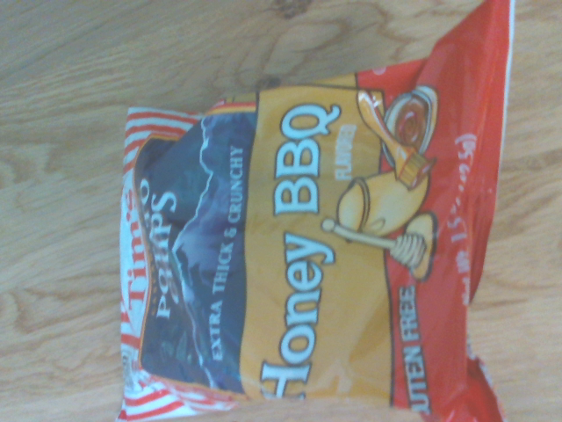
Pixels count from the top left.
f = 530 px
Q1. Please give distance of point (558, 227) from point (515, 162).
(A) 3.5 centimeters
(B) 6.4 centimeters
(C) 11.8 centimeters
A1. A

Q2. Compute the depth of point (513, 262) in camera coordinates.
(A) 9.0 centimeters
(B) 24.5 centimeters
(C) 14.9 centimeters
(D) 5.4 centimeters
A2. B

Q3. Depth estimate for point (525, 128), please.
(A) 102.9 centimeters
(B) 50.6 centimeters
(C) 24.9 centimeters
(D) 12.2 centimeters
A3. C

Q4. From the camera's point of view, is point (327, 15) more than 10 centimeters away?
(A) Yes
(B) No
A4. A

